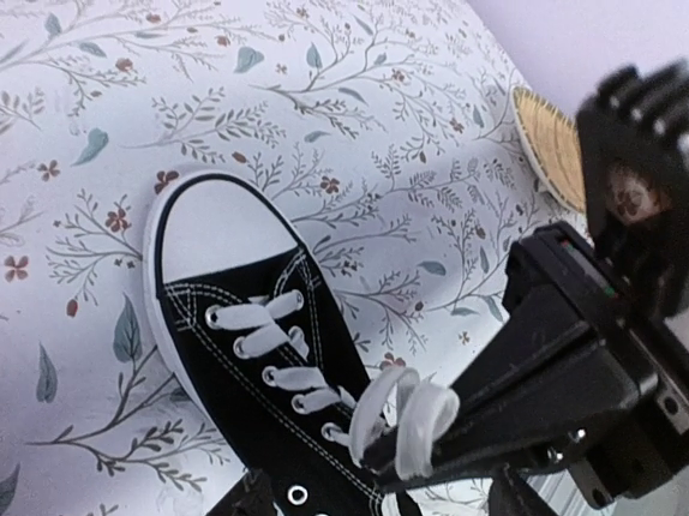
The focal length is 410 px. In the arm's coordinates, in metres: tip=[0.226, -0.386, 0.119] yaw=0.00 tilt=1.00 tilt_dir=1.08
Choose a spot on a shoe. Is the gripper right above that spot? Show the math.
Shoe: pixel (249, 329)
Going straight down, the gripper lands at: (246, 462)
Offset right in the image ≈ -0.015 m
Offset up in the image ≈ 0.057 m
Image right, in the arm's axes = (cos(yaw), sin(yaw)) = (cos(0.00), sin(0.00)) = (1.000, 0.000)
Image up, in the arm's axes = (-sin(yaw), cos(yaw)) = (0.000, 1.000)
Move = offset right * image right + offset up * image up = -0.015 * (1.000, 0.000) + 0.057 * (0.000, 1.000) = (-0.015, 0.057) m
New position = tip + move = (0.226, -0.386) + (-0.015, 0.057) = (0.211, -0.329) m
Length of the move = sqrt((-0.015)^2 + 0.057^2) = 0.059 m
Lined up (within 0.02 m)? 0.059 >= 0.02, so no
